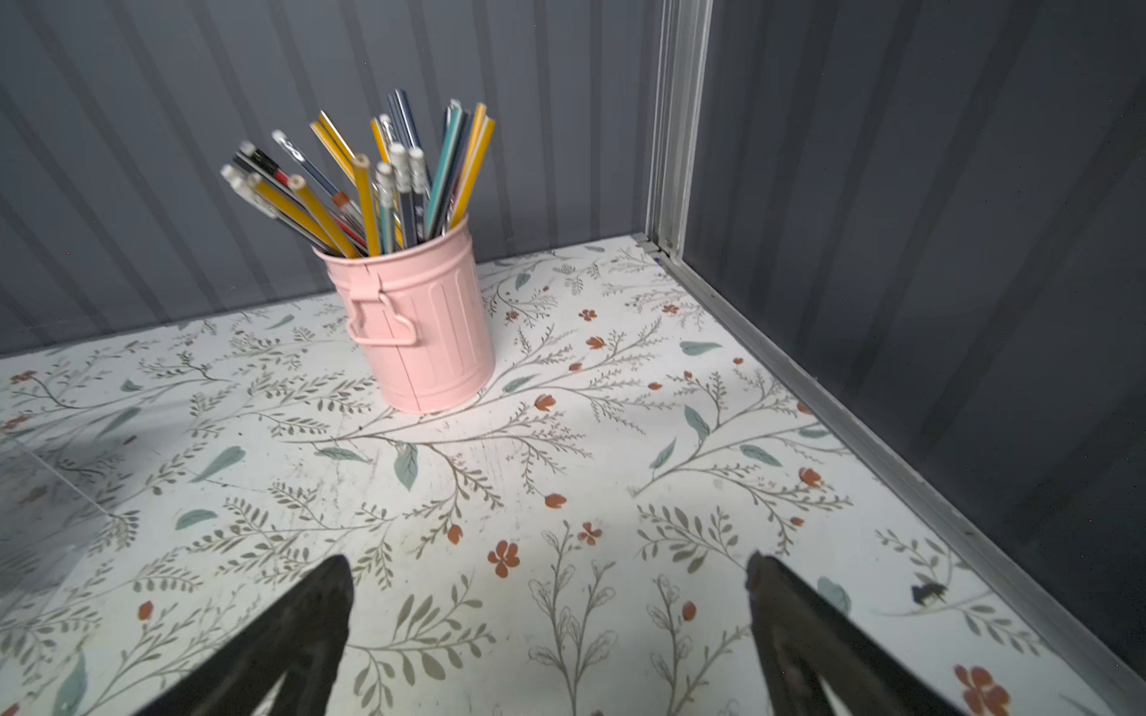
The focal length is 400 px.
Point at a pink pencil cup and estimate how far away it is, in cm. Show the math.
Position in the image: (412, 294)
Edge pixels: (351, 337), (482, 307)
Span in pixels = √((482 − 351)² + (337 − 307)²) = 134 px
Real span ≈ 8.4 cm
Depth = focal length × real span ÷ span in pixels = 400 × 8.4 ÷ 134 = 25.1 cm
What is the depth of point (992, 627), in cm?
17.0
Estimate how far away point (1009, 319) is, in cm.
20.3
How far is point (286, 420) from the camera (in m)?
0.296
